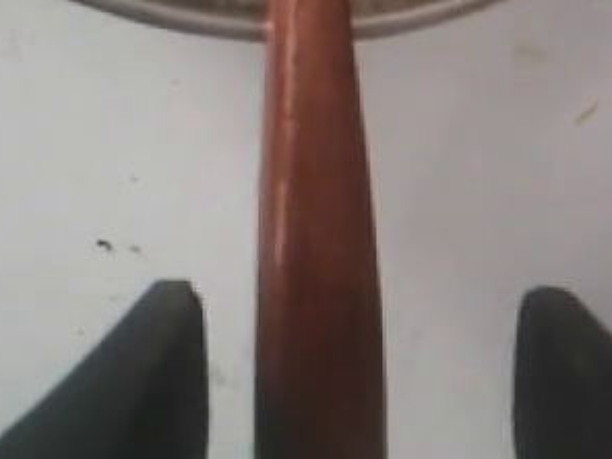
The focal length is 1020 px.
Q: How far off is the spot at pixel x=191, y=69 from whoever took this picture? I need it in centimetres.
A: Around 18.3 cm.
Q: What is the distance between the camera and the spot at pixel x=406, y=226? I need it in centimetres.
A: Around 20.0 cm.
Q: Okay, how far behind the spot at pixel x=296, y=104 does the spot at pixel x=81, y=189 sit? I need it in centimetres.
A: Around 7.5 cm.
Q: Compare the spot at pixel x=38, y=352 with the spot at pixel x=352, y=311: which one is closer to the camera?
A: The spot at pixel x=352, y=311.
Q: what is distance of the spot at pixel x=137, y=71 to the camera
I need it in centimetres.
A: Around 18.2 cm.
